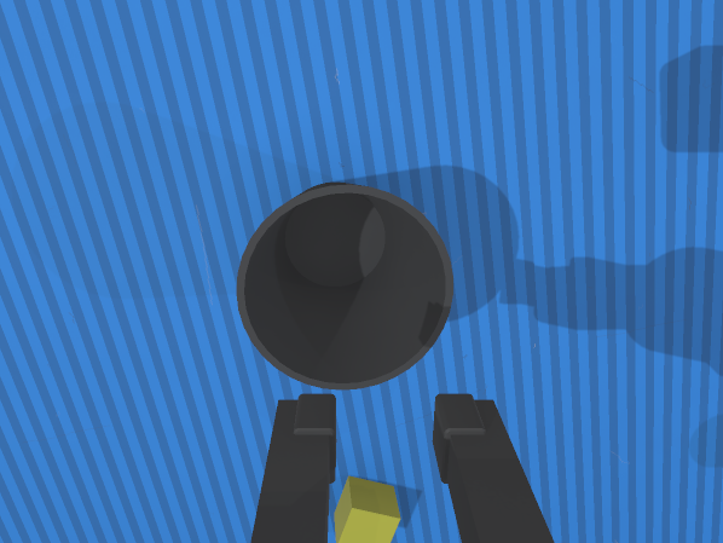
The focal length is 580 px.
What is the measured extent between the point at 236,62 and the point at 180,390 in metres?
0.178

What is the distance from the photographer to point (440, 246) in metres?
0.217

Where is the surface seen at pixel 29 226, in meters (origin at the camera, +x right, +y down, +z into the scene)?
(-0.168, -0.023, 0.286)

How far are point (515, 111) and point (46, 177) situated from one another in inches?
9.24

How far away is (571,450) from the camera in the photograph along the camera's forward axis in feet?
1.171

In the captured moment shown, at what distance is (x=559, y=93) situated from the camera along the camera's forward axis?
0.291 m

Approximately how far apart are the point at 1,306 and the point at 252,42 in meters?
0.189

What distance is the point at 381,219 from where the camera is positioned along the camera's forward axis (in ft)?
0.978

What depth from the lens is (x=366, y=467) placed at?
0.348 metres

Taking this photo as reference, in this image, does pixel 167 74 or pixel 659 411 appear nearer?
pixel 167 74

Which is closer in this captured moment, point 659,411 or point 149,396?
point 149,396

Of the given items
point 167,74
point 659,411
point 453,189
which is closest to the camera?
point 167,74

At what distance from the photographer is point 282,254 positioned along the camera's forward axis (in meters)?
0.288

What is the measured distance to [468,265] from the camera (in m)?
0.314

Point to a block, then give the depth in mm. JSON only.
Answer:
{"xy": [366, 516], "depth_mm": 323}

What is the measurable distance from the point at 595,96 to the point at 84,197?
0.260 m

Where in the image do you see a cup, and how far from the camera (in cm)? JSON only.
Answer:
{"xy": [345, 287], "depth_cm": 30.6}

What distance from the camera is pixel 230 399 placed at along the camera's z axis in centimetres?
32.6

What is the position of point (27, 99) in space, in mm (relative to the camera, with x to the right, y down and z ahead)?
(-158, -81, 269)
